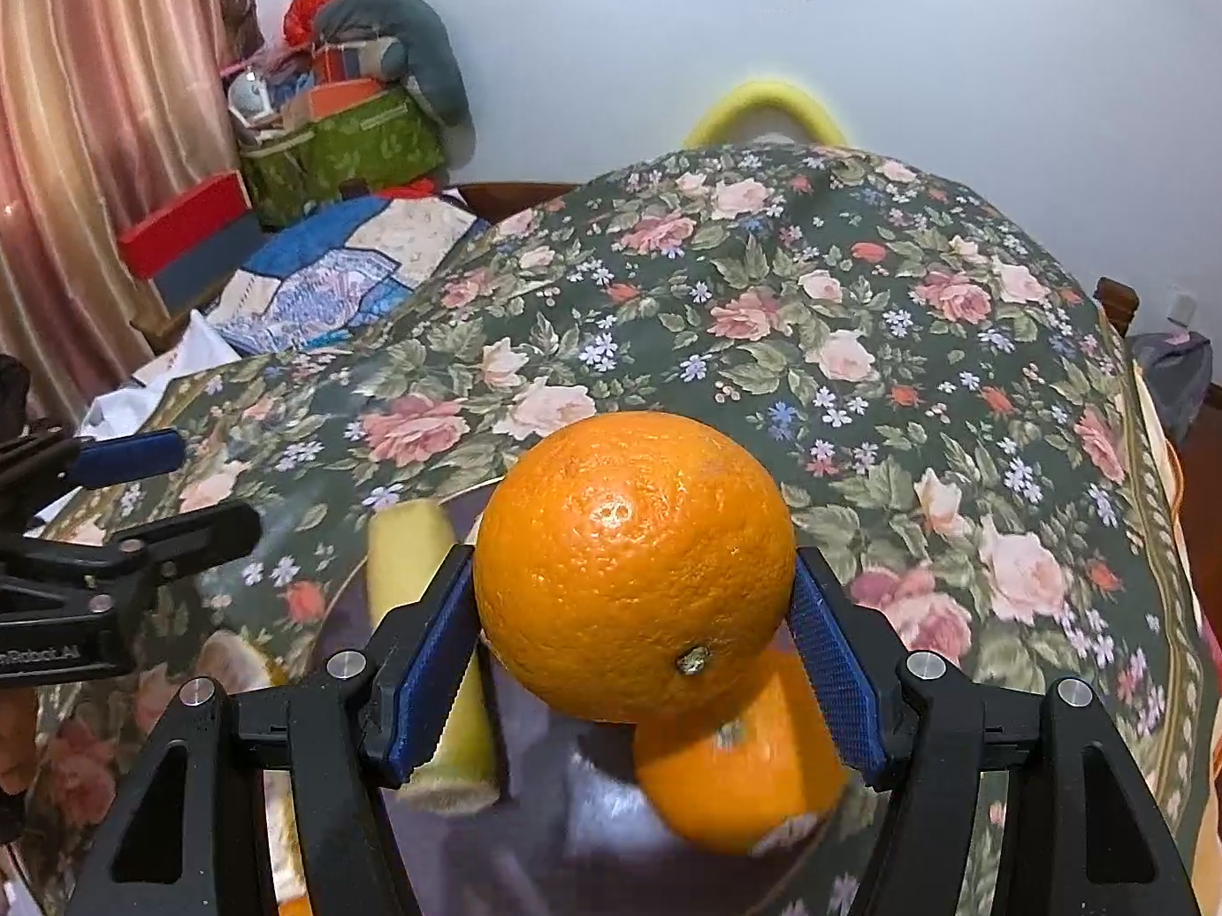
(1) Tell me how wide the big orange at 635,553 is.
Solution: Probably around 6.2 centimetres.
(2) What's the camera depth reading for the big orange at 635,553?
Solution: It's about 9.0 centimetres away.
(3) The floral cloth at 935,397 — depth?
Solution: The depth is 27.8 centimetres.
